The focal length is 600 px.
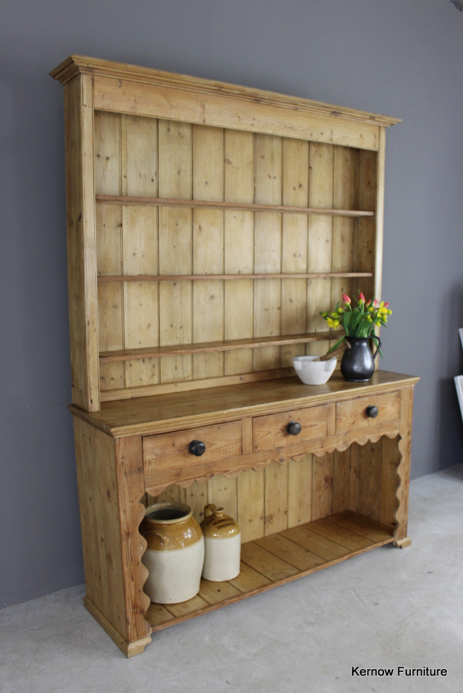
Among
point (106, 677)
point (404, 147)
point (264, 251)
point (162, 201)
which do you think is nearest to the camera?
point (106, 677)

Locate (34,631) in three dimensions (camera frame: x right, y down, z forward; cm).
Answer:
(-81, 117, 247)

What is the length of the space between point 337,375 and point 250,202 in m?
1.03

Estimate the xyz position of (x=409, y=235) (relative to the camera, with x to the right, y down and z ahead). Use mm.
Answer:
(1167, -727, 3947)

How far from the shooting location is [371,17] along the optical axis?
3.56 meters

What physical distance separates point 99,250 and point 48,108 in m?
0.62

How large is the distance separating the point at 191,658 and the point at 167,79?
2306 millimetres

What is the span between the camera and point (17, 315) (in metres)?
2.55

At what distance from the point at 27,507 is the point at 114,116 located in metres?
1.76

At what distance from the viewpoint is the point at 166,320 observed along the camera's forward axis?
2842 millimetres

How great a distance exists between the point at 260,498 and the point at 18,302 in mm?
1595

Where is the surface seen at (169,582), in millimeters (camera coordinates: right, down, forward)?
(-263, 997, 2541)

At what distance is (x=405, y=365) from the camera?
4.06 meters

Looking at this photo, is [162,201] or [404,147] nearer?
[162,201]

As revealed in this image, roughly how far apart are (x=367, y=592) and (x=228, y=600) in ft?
2.15

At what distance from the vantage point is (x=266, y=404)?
2.63 meters

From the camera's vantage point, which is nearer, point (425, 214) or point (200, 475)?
point (200, 475)

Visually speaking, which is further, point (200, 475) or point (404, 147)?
point (404, 147)

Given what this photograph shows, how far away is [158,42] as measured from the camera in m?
2.78

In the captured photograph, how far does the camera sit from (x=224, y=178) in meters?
2.96

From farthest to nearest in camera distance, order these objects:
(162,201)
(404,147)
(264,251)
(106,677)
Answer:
(404,147), (264,251), (162,201), (106,677)

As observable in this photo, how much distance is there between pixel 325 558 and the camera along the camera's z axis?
2973 millimetres

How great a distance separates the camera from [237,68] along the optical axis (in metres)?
3.04
